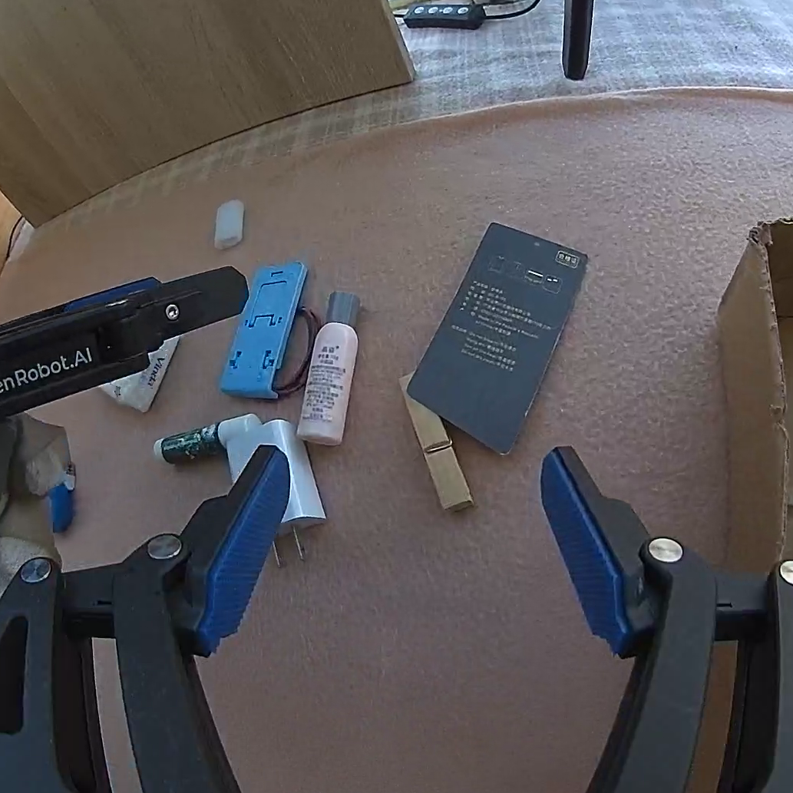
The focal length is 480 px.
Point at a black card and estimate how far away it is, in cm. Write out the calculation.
Location: (480, 371)
Edges: (450, 308), (550, 358)
Apparent span = sqrt((550 - 450)**2 + (358 - 308)**2) = 112 px
True span ~ 4.8 cm
Depth = focal length * true span / apparent span = 480 * 4.8 / 112 = 20.6 cm
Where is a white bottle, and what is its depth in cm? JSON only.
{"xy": [327, 392], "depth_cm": 20.2}
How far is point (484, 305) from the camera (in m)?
0.20
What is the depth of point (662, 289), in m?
0.19
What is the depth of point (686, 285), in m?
0.18
